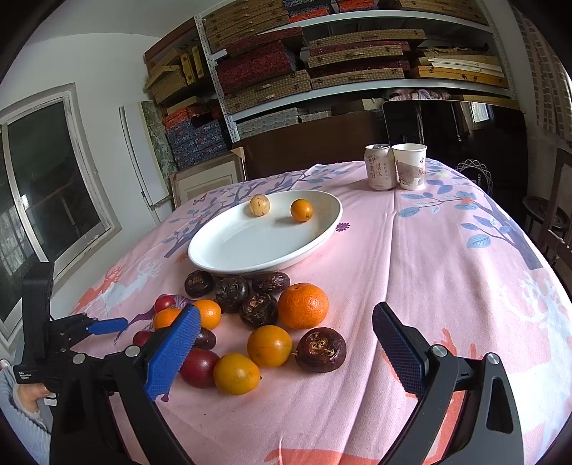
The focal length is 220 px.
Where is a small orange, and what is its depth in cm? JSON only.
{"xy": [302, 306], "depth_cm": 18.1}
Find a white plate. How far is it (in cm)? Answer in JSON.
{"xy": [237, 243], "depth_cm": 37.4}
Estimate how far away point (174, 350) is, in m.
0.078
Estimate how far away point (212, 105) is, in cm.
158.5
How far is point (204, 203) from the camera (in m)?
0.691
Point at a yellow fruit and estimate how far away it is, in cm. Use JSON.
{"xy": [269, 346], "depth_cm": 16.0}
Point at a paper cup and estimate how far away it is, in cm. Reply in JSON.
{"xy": [410, 155], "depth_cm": 33.8}
